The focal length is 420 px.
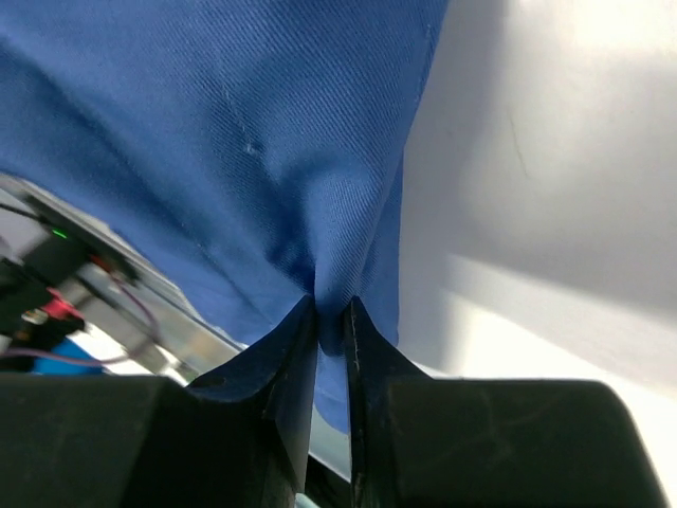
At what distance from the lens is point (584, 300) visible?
129 mm

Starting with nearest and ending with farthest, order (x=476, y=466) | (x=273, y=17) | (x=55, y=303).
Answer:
(x=476, y=466)
(x=273, y=17)
(x=55, y=303)

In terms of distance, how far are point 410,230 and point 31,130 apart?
0.164m

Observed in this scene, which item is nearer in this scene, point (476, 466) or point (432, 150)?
point (476, 466)

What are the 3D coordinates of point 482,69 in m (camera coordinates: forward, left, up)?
(0.095, -0.031, 0.042)

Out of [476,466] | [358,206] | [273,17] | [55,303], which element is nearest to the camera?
[476,466]

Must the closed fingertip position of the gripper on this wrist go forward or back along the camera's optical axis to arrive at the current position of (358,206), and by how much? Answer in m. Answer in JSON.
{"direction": "back", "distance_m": 0.033}

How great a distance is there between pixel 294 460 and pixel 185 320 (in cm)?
48.7

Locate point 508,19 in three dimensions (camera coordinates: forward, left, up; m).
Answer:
(0.085, -0.033, 0.048)

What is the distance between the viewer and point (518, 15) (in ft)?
0.273

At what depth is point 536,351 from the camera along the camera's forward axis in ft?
0.533

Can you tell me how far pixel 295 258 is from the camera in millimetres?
155

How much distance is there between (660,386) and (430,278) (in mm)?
84

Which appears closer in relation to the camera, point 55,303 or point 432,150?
point 432,150

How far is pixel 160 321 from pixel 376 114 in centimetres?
65.9

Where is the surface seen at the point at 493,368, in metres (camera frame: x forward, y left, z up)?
(0.191, -0.068, -0.054)

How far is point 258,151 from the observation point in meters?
0.128

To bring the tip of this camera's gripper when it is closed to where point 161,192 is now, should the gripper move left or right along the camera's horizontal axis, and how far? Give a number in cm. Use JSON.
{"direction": "left", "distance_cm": 7.5}

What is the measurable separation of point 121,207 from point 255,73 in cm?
12.3

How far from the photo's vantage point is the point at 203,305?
0.255m

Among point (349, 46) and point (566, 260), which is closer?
point (349, 46)

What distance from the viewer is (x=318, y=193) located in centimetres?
12.2

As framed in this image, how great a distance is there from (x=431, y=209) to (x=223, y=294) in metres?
0.136

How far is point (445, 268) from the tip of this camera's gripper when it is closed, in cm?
4.5

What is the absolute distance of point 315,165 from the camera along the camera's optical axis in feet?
0.383

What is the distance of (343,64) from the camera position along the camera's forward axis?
95 mm

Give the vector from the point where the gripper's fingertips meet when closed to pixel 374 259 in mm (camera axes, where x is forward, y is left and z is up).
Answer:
(3, -16, 16)
